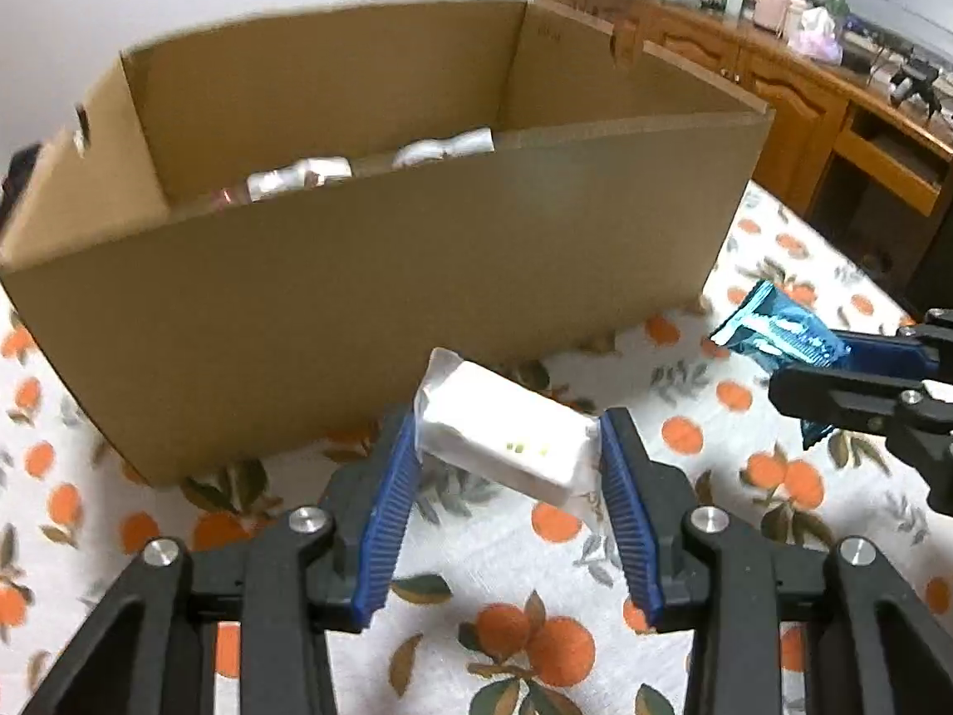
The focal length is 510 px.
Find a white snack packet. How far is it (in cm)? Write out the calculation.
Position in the image: (482, 422)
Edge pixels: (498, 482), (535, 394)
Apparent span = √((535 − 498)² + (482 − 394)²) = 95 px
Real span ≈ 2.3 cm
Depth = focal length × real span / apparent span = 510 × 2.3 / 95 = 12.3 cm
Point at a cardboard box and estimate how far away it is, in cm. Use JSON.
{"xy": [209, 340], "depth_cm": 13.3}
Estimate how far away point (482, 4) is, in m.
0.333
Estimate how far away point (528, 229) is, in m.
0.172
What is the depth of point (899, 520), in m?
0.180
